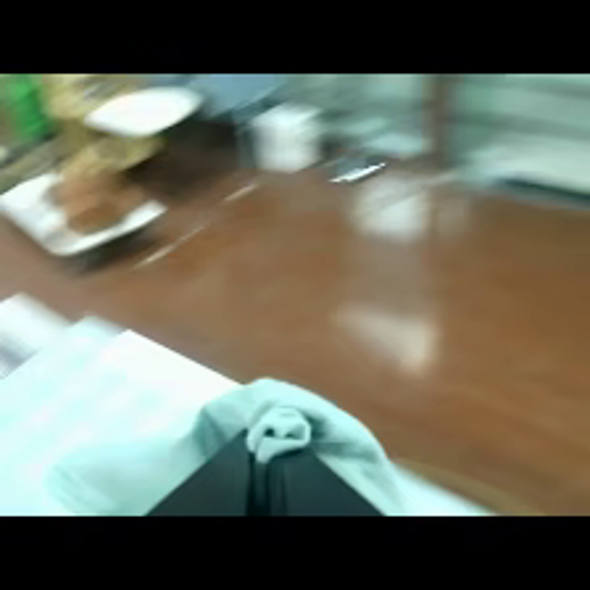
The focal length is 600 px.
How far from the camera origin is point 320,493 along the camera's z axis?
0.466ft
